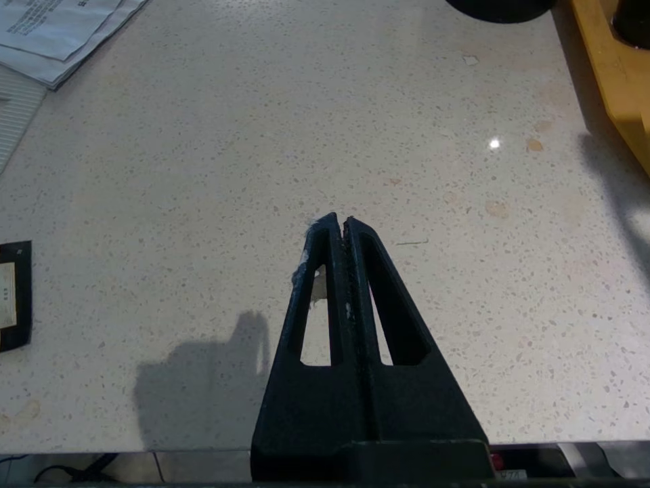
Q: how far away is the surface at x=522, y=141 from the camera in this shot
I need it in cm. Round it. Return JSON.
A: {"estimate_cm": 41}
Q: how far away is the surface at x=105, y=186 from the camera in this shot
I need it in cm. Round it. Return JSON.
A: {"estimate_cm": 38}
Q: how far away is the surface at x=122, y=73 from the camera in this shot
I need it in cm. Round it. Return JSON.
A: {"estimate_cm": 43}
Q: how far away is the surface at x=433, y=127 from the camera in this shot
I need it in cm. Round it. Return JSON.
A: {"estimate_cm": 41}
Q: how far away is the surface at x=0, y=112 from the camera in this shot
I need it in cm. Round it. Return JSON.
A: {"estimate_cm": 41}
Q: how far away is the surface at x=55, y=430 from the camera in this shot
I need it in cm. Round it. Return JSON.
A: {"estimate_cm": 30}
